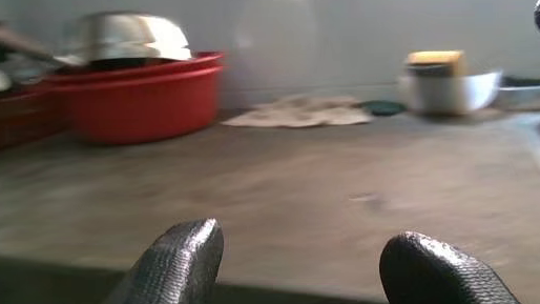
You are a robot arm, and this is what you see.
| length of the steel bowl at (103, 35) | 17.5 cm |
